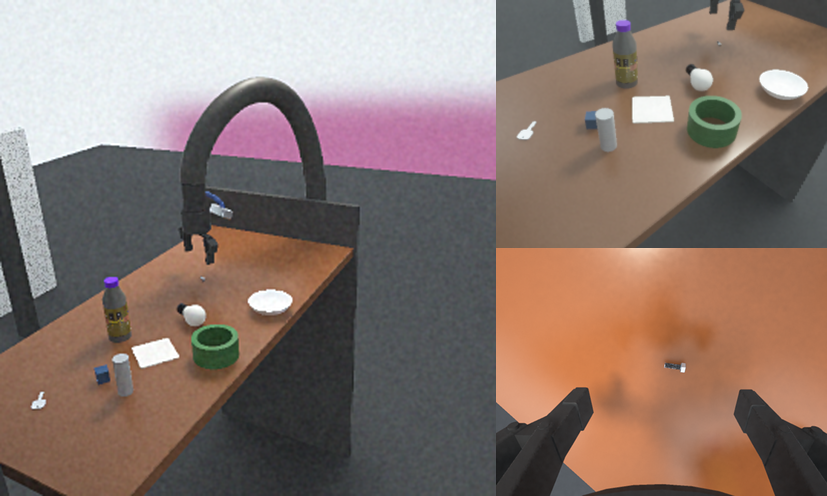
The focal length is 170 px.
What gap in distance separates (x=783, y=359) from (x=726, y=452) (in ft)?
0.487

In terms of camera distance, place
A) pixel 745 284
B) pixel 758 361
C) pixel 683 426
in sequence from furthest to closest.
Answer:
1. pixel 683 426
2. pixel 758 361
3. pixel 745 284

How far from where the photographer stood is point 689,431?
22.8cm

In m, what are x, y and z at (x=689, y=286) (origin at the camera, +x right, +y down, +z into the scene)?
(0.025, -0.074, 0.148)

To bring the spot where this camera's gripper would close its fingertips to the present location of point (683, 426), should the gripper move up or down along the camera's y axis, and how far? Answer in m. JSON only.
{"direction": "down", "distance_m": 0.049}

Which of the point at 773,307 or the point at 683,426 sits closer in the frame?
the point at 773,307

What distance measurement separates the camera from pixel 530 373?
0.190 m

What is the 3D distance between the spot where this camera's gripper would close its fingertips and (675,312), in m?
0.085

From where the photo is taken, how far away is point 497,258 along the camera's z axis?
14.1 cm

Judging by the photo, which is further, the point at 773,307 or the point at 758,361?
the point at 758,361

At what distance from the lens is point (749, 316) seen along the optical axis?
0.523 ft

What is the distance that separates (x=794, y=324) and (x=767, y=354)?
35 mm

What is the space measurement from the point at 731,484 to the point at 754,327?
255 millimetres

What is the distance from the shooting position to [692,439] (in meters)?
0.235

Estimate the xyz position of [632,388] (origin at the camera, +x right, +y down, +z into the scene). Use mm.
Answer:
(-34, 19, 198)

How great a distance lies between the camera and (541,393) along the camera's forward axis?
202 millimetres

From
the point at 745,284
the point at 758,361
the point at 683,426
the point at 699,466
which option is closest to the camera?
the point at 745,284

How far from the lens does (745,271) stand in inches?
5.62

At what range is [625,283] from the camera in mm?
148

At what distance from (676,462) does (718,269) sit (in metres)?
0.251

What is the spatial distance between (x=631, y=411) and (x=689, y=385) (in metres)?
0.079

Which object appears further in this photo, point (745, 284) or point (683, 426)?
point (683, 426)

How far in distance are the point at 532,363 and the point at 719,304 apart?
200 mm

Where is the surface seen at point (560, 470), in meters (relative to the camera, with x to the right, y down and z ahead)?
(-0.952, 0.938, 1.625)

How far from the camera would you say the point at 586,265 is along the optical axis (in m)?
0.142

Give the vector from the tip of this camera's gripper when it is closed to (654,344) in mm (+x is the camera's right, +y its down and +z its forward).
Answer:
(-8, -49, 50)
